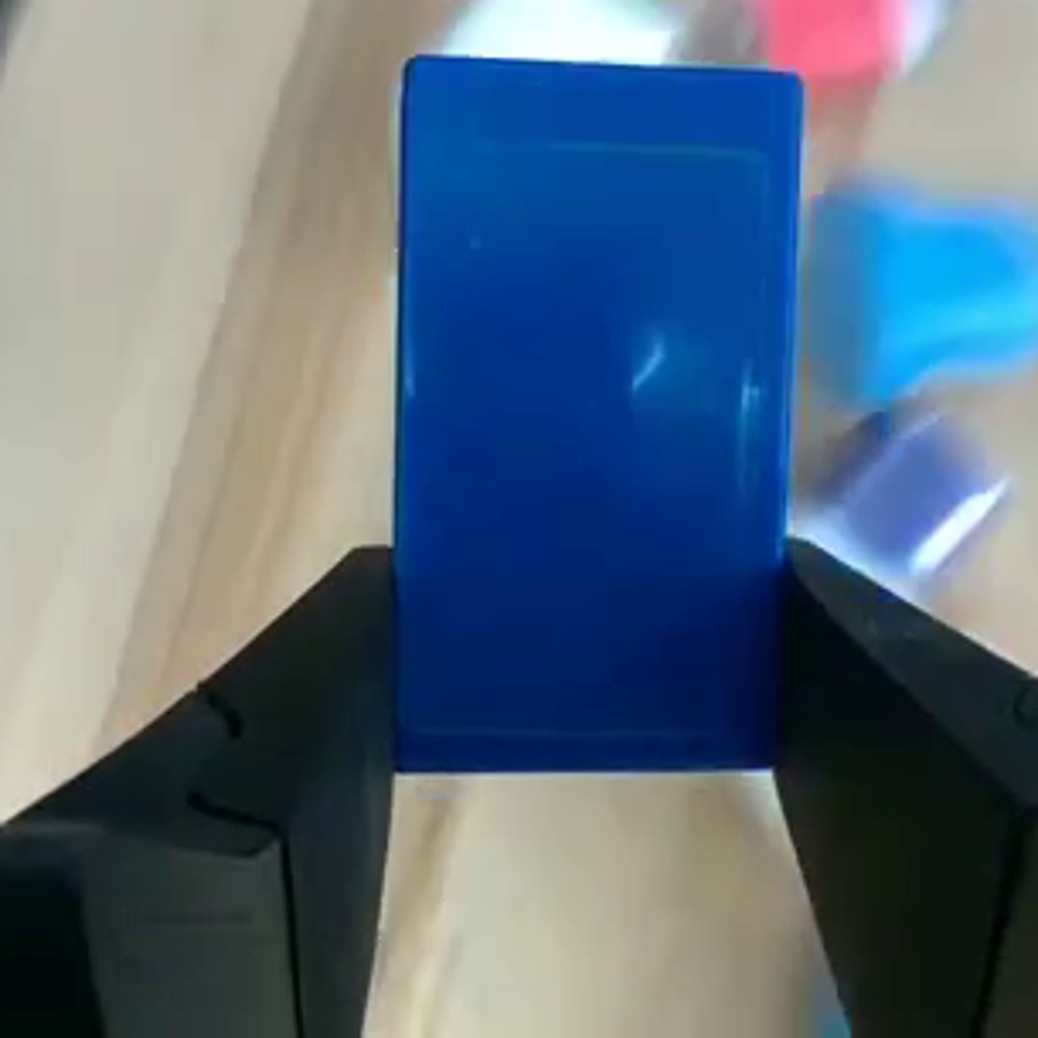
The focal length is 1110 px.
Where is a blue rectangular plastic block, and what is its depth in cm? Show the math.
Pixel: (600, 182)
Edge pixels: (590, 767), (603, 66)
Span in the image = sqrt((603 - 590)**2 + (767 - 66)**2) = 701 px
Physical span ~ 6.4 cm
Distance from the camera = focal length * physical span / span in the image = 1110 * 6.4 / 701 = 10.1 cm
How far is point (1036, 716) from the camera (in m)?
0.07
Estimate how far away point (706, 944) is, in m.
0.21
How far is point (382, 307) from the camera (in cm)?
23.0
